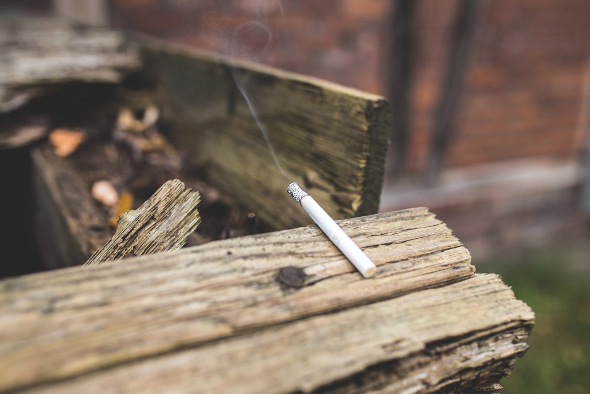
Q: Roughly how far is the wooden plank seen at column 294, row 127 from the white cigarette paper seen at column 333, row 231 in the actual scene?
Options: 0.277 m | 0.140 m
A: 0.140 m
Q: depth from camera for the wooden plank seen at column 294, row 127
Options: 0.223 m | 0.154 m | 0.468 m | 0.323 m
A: 0.468 m
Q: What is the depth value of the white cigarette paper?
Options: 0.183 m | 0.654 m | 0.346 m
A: 0.346 m
